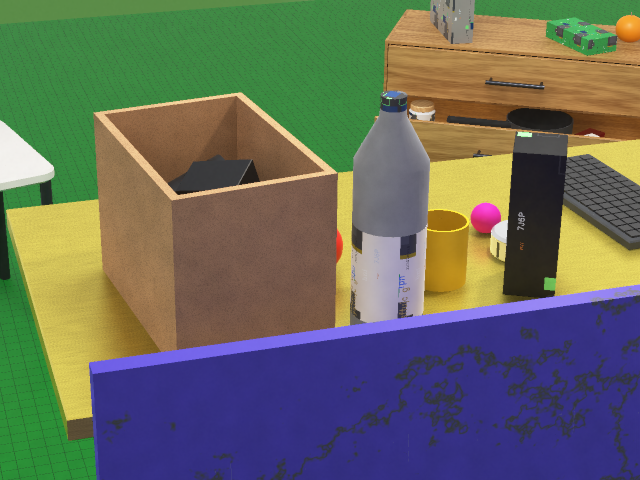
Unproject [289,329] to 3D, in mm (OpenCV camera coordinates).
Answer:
(-36, 106, 1710)

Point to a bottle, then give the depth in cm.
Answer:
(389, 218), 164.0 cm

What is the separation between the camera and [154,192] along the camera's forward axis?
5.353 feet

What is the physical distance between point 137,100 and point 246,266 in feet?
12.259

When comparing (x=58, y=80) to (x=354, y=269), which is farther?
(x=58, y=80)

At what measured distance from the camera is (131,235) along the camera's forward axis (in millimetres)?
1754

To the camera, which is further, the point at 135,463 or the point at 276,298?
the point at 276,298

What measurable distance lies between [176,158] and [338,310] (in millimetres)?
294

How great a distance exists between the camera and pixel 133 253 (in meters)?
1.759

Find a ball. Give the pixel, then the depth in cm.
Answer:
(485, 217), 200.6 cm

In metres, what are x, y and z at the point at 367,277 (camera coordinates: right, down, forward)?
(0.055, 0.044, 1.681)

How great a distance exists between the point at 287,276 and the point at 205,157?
29.2cm

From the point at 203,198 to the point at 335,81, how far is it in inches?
156.32

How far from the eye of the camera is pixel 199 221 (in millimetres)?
1601

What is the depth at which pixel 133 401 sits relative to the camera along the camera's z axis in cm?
123.1

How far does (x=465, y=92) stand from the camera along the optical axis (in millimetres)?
3667

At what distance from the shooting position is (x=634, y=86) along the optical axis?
3554mm

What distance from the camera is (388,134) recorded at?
1620 mm
